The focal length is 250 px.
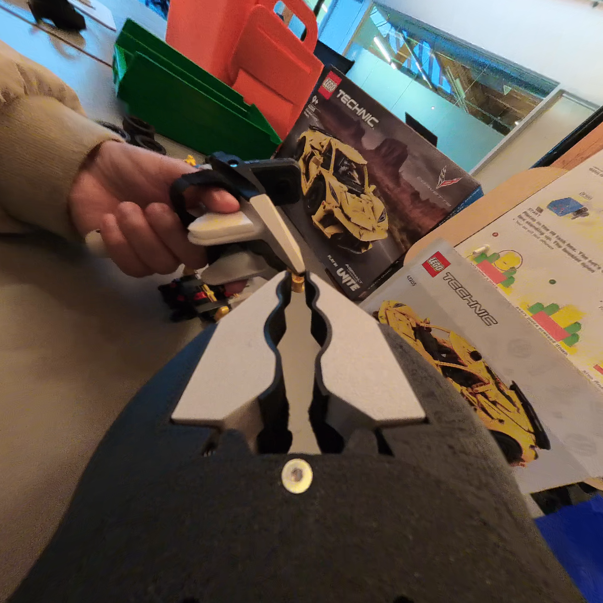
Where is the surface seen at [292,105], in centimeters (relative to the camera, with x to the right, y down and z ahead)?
(-2.6, -56.5, 73.1)

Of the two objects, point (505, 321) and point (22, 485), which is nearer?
point (22, 485)

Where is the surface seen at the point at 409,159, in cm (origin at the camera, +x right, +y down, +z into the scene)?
(17.4, -23.0, 40.8)

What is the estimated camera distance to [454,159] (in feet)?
11.606

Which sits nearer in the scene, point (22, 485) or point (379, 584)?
point (379, 584)

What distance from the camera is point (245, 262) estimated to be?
19.2 cm

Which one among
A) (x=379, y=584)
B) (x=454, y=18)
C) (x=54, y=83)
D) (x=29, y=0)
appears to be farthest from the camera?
(x=454, y=18)

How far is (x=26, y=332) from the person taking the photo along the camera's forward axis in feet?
0.569

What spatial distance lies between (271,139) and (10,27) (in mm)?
445

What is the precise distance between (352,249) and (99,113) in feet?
1.536

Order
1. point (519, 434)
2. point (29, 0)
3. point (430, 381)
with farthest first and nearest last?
point (29, 0) → point (519, 434) → point (430, 381)

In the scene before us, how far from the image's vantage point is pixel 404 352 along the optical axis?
8.3 centimetres

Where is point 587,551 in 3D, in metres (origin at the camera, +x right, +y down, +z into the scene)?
(0.294, 0.258, 0.260)

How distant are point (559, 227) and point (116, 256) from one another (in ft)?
1.551

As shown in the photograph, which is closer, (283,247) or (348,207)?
(283,247)

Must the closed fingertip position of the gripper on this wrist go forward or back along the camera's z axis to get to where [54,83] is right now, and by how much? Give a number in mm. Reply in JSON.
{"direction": "forward", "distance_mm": 44}

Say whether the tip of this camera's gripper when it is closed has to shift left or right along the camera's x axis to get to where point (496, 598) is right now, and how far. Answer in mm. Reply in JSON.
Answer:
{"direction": "right", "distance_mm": 29}

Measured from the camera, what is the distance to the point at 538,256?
1.034 feet

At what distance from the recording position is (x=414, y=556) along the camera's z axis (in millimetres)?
40

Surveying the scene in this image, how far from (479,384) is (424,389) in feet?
0.916

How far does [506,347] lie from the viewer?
0.270 m

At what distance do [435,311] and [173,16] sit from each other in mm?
1045

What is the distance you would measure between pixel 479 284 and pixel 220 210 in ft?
0.935

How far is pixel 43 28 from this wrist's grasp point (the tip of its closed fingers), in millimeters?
762

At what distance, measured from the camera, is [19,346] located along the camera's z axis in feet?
0.546

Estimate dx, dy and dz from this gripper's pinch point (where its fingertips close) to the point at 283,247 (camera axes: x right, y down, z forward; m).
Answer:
(-0.010, -0.018, 0.003)

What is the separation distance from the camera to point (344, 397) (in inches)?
2.70
